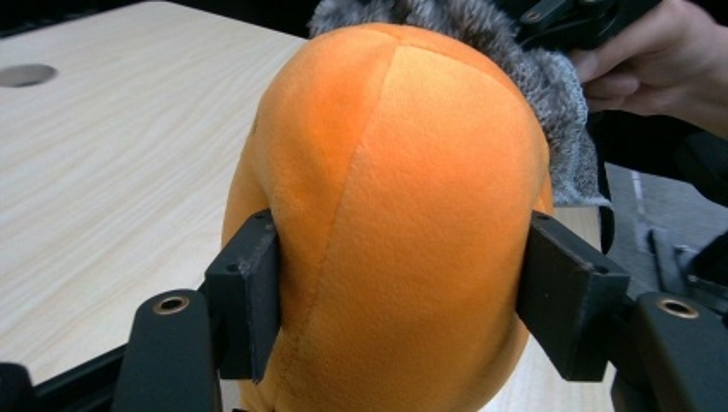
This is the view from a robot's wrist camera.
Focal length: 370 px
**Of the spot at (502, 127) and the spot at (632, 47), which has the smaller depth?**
spot at (502, 127)

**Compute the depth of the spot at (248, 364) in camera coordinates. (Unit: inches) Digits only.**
2.7

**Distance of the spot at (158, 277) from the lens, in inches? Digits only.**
8.2

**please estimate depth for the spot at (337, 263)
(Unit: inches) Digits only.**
2.9

